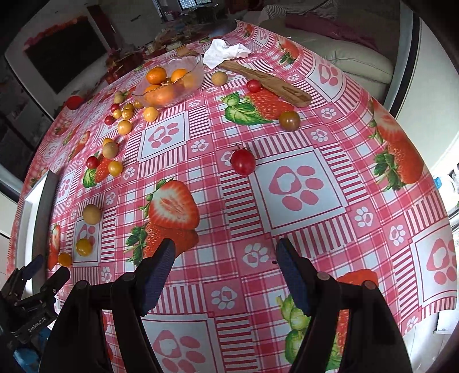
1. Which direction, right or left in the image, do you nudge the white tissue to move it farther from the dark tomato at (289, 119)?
Left
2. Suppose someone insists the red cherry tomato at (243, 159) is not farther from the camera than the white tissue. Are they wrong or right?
Right
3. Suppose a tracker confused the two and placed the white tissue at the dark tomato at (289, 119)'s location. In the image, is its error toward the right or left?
Right
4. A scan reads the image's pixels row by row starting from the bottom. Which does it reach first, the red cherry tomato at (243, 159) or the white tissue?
The red cherry tomato
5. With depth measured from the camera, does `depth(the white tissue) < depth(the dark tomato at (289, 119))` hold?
No
